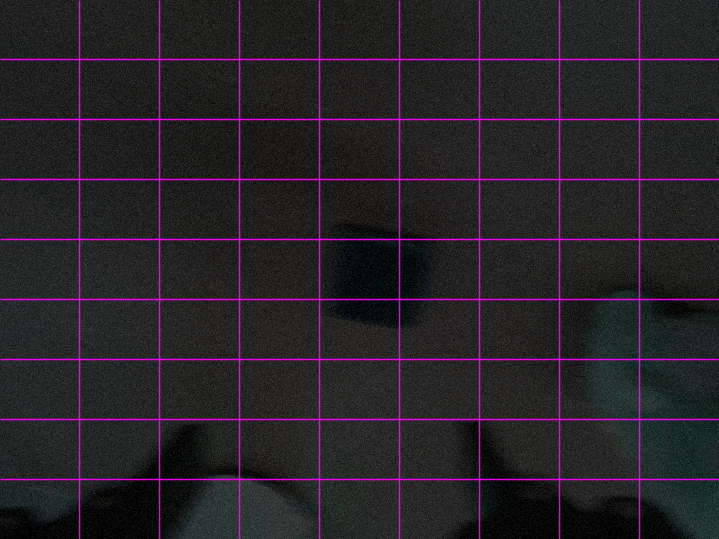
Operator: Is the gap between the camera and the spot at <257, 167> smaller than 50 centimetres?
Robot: Yes
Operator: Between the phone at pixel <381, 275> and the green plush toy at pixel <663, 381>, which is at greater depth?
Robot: phone
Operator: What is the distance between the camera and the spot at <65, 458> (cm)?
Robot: 61.5
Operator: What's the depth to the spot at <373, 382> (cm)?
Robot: 42.1
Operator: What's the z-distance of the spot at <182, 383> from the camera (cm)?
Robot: 46.9
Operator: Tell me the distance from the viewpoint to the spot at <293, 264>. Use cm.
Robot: 35.5
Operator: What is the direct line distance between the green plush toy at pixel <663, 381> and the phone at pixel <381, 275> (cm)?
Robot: 19.2
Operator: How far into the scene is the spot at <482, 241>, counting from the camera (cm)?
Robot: 31.6
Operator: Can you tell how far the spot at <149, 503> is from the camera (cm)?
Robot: 11.3
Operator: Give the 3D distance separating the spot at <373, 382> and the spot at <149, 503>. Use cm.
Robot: 31.9
